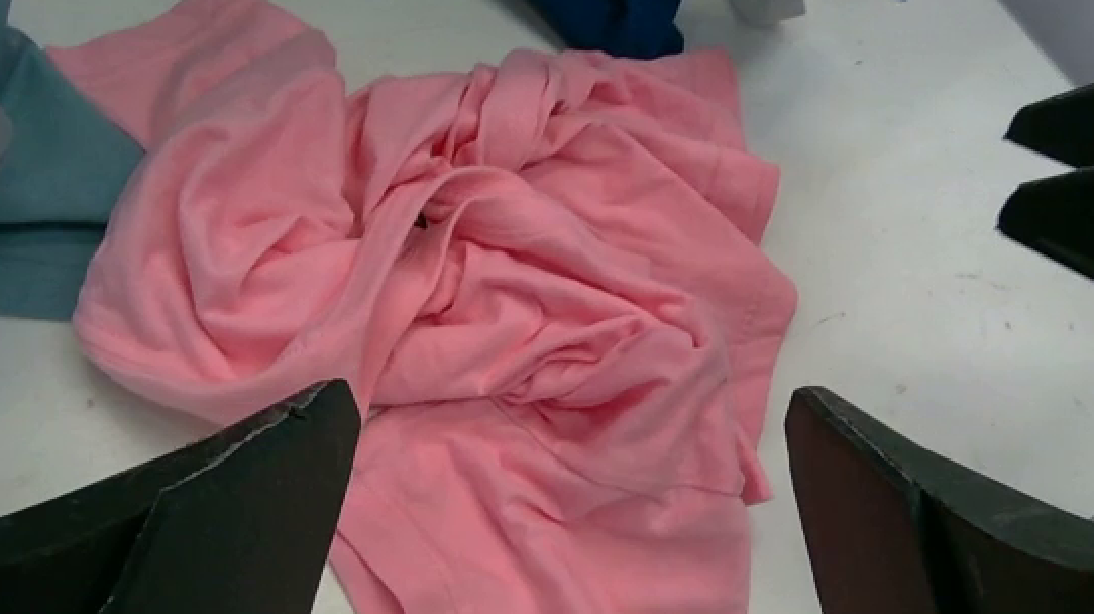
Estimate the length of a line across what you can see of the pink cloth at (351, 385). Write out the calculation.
Physical span ~ 24.9 cm
Endpoints: (84, 347), (753, 444)
Span in pixels = sqrt((753 - 84)**2 + (444 - 347)**2) = 676 px
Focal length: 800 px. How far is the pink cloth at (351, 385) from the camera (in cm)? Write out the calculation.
Distance = focal length * physical span / span in pixels = 800 * 24.9 / 676 = 29.5 cm
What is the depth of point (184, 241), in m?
0.258
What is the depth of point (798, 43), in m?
0.510
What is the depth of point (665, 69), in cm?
43.0
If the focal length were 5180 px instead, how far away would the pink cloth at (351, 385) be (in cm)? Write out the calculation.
Distance = focal length * physical span / span in pixels = 5180 * 24.9 / 676 = 190.8 cm
